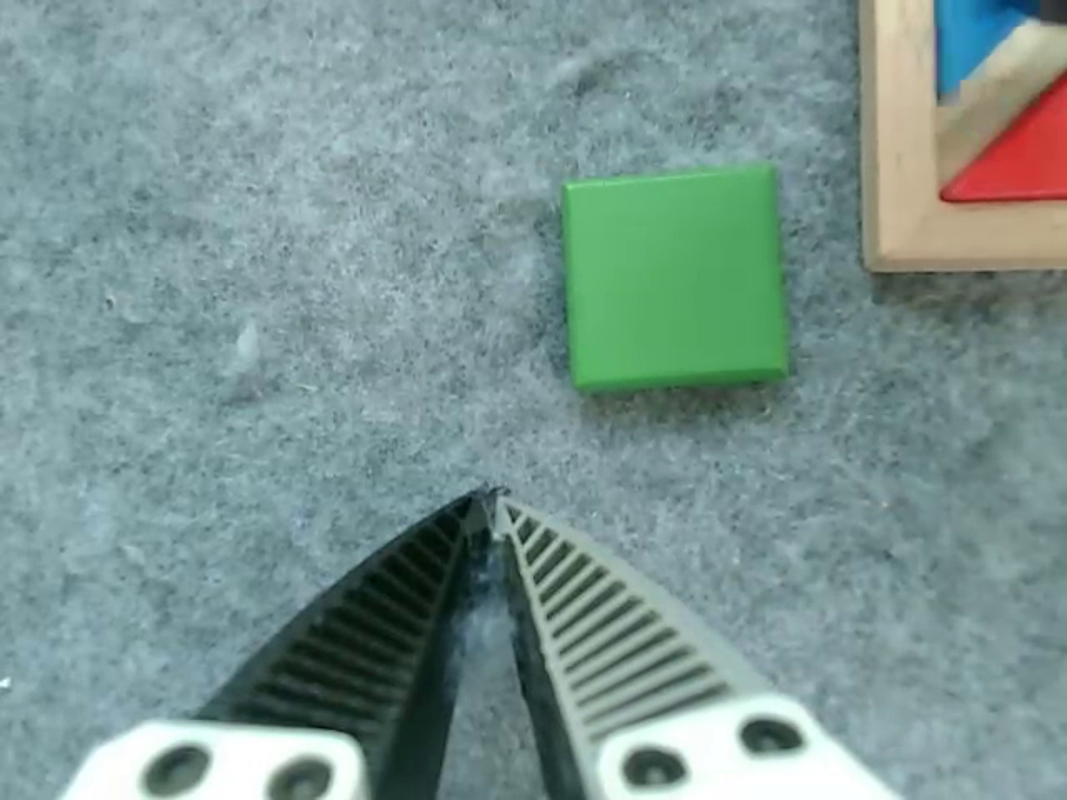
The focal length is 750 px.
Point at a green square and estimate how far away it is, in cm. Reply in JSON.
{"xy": [676, 277], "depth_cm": 12.2}
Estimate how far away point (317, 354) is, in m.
0.138
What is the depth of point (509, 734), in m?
0.129
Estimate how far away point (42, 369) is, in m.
0.143
